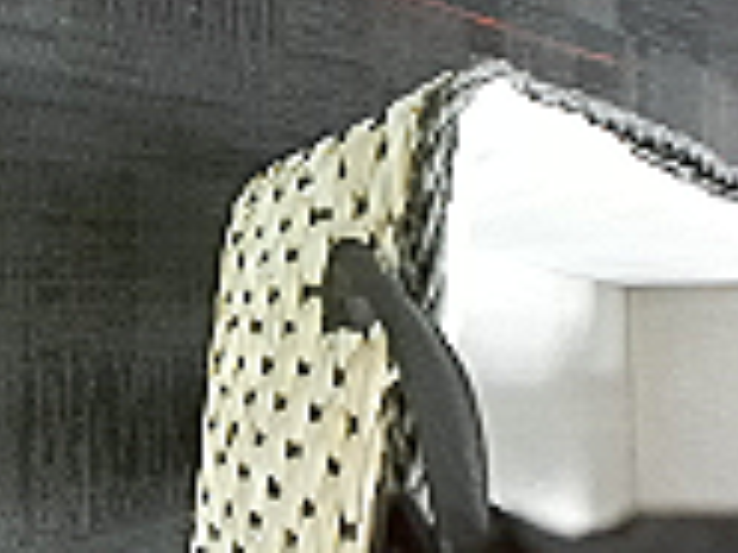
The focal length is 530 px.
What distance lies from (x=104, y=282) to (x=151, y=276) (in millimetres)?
43

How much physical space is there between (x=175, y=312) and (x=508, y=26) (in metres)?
0.623

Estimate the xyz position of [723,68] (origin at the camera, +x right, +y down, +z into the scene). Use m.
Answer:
(0.726, -0.429, 1.166)

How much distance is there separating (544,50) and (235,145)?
0.538 metres

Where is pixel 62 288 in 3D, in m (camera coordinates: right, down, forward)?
(-0.268, 0.010, 0.446)

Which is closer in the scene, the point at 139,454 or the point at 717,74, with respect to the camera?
the point at 139,454

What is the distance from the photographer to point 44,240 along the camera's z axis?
0.438 metres

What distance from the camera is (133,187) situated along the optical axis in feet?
1.586

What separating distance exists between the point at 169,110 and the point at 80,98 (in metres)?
0.079

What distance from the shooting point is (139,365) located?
1.585 ft

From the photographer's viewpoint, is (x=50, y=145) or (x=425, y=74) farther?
(x=425, y=74)

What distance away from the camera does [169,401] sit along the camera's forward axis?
0.499 metres

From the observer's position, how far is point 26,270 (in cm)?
43.0

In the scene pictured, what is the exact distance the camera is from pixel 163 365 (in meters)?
0.496

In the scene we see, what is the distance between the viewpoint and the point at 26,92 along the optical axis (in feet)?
1.421

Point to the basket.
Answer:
(294, 425)

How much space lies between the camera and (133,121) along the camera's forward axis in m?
0.484

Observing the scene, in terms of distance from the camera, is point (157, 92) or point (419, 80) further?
point (419, 80)
